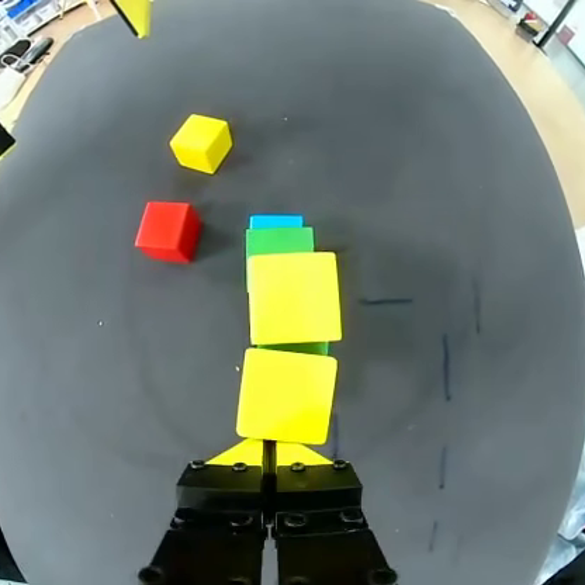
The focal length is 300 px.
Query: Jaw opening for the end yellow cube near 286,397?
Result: 3 cm
